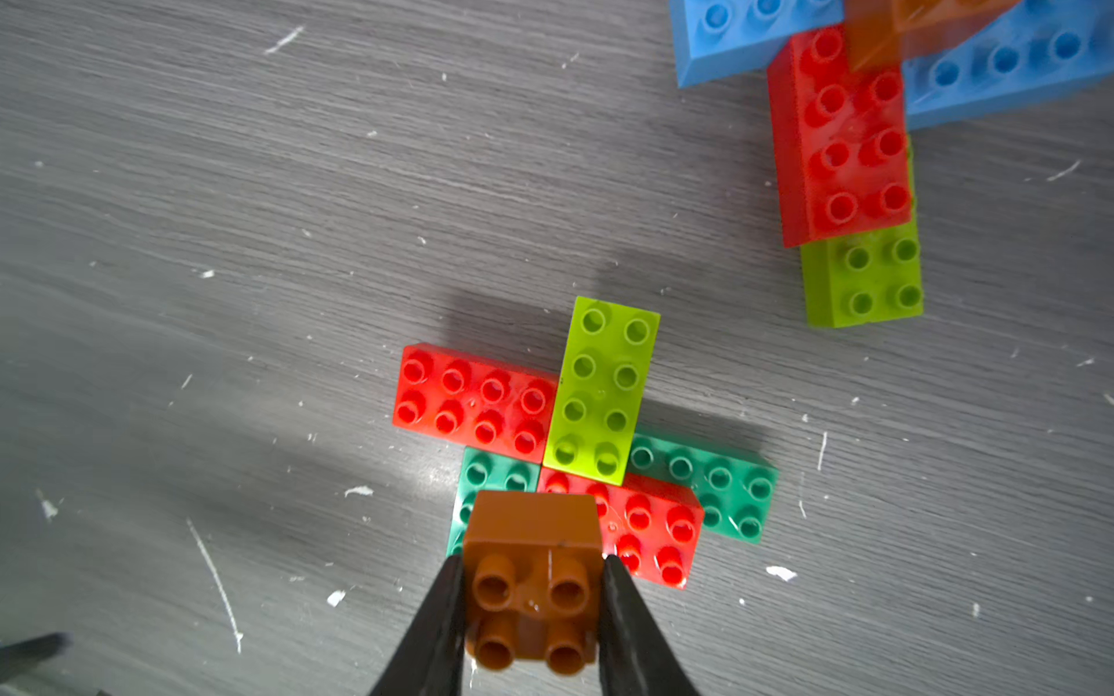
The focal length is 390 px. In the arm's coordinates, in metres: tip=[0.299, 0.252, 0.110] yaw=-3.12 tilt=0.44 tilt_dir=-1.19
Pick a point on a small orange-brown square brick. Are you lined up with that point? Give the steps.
Small orange-brown square brick: at (531, 540)
Going straight down, the gripper lands at: (539, 573)
Gap right in the image ≈ -0.001 m
Gap up in the image ≈ 0.013 m
Image right, in the arm's axes = (cos(yaw), sin(yaw)) = (cos(-3.12), sin(-3.12)) = (-1.000, -0.022)
Image up, in the arm's axes = (-sin(yaw), cos(yaw)) = (0.022, -1.000)
Move = gap right × image right + gap up × image up = -0.001 × (-1.000, -0.022) + 0.013 × (0.022, -1.000) = (0.001, -0.013) m
New position = tip + move = (0.299, 0.252) + (0.001, -0.013) = (0.300, 0.239) m
Length of the move = √(0.001² + (-0.013)²) = 0.013 m
Lined up (within 0.02 m)? 0.013 < 0.02, so yes
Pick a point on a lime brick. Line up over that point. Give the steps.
Lime brick: at (612, 332)
Going straight down, the gripper lands at: (539, 573)
Gap right in the image ≈ 0.018 m
Gap up in the image ≈ 0.055 m
Image right, in the arm's axes = (cos(yaw), sin(yaw)) = (cos(-3.12), sin(-3.12)) = (-1.000, -0.022)
Image up, in the arm's axes = (-sin(yaw), cos(yaw)) = (0.022, -1.000)
Move = gap right × image right + gap up × image up = 0.018 × (-1.000, -0.022) + 0.055 × (0.022, -1.000) = (-0.017, -0.055) m
New position = tip + move = (0.299, 0.252) + (-0.017, -0.055) = (0.282, 0.197) m
Length of the move = √((-0.017)² + (-0.055)²) = 0.058 m
Already lined up (within 0.02 m)? 0.058 ≥ 0.02, so no
